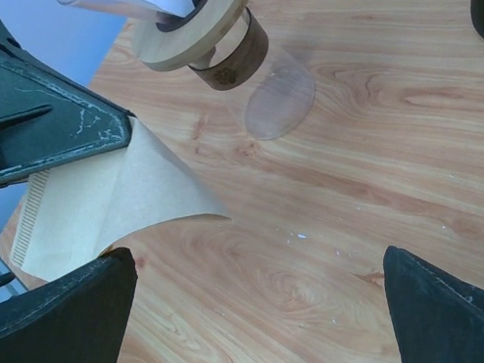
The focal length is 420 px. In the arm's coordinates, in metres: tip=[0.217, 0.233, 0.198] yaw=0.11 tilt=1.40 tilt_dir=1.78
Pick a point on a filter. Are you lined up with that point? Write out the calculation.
Filter: at (106, 203)
Spot straight below the gripper: (396, 343)
Error right in the picture ≈ -0.063 m
Error up in the picture ≈ 0.035 m
Picture right, in the arm's axes = (cos(yaw), sin(yaw)) = (cos(0.11), sin(0.11)) = (0.994, 0.110)
Picture up, in the arm's axes = (-sin(yaw), cos(yaw)) = (-0.110, 0.994)
Move = error right × picture right + error up × picture up = -0.063 × (0.994, 0.110) + 0.035 × (-0.110, 0.994) = (-0.066, 0.028) m
Goal = tip + move = (0.217, 0.233) + (-0.066, 0.028) = (0.151, 0.261) m
Length of the move = √((-0.066)² + 0.028²) = 0.072 m
Lined up (within 0.02 m)? 0.072 ≥ 0.02, so no
